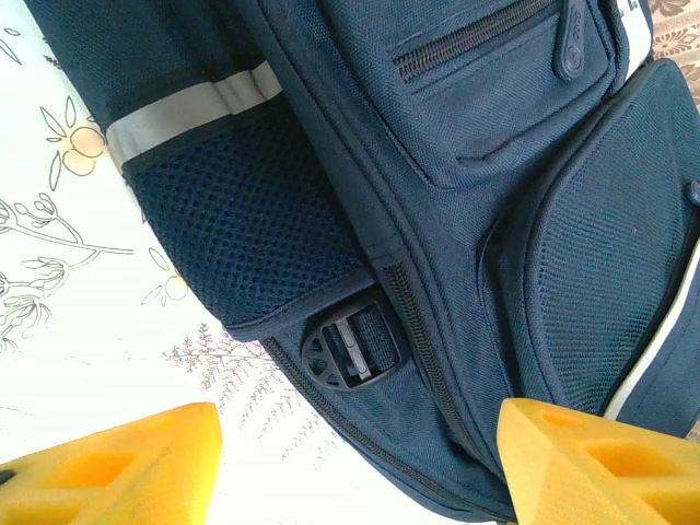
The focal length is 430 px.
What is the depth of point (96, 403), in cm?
15.6
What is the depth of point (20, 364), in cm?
14.1
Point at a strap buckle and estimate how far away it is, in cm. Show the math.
Position in the image: (346, 354)
Endpoints: (334, 308), (372, 383)
Size in the image = sqrt((372 - 334)**2 + (383 - 308)**2) = 84 px
Physical size ~ 3.3 cm
Depth = focal length * physical size / size in the image = 430 * 3.3 / 84 = 16.9 cm
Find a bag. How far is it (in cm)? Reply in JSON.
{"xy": [451, 229], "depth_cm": 14.6}
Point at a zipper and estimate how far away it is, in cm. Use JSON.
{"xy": [465, 38], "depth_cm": 13.5}
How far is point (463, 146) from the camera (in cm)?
13.8
